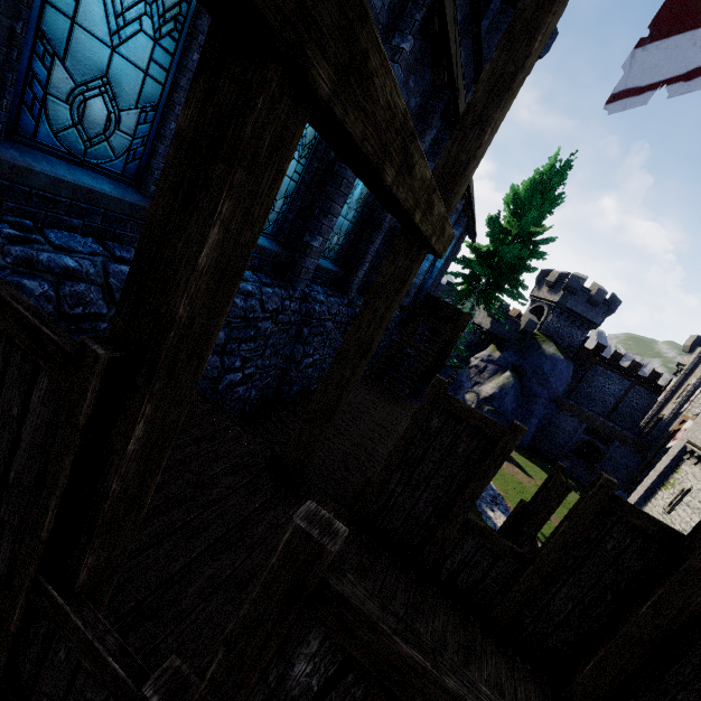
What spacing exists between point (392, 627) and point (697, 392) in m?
44.0

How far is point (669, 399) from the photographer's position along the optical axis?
35865 mm

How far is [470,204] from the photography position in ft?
58.2

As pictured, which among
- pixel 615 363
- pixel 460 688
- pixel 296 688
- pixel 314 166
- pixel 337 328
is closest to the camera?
pixel 460 688

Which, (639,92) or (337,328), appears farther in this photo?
(337,328)

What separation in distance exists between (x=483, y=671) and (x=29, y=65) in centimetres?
693

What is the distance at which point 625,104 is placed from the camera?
313 centimetres

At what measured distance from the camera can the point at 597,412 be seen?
4094cm

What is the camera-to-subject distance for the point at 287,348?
27.9 feet

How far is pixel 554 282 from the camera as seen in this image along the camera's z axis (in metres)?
39.2

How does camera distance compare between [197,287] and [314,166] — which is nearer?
[197,287]

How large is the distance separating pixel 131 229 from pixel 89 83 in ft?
4.85

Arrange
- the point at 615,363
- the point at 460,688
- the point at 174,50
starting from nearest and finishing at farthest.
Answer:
the point at 460,688
the point at 174,50
the point at 615,363

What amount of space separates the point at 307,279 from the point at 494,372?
33.5 meters

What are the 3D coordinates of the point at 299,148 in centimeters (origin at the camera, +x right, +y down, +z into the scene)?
(-90, -357, 631)

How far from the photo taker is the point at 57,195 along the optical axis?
11.4ft

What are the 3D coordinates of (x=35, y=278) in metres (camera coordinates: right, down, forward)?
(-2.97, -0.68, 3.36)

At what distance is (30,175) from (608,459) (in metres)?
43.9

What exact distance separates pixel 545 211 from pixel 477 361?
20.7 m

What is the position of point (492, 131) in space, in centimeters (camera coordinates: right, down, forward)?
(140, -217, 355)

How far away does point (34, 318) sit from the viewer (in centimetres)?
157

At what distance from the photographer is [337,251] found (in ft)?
31.6
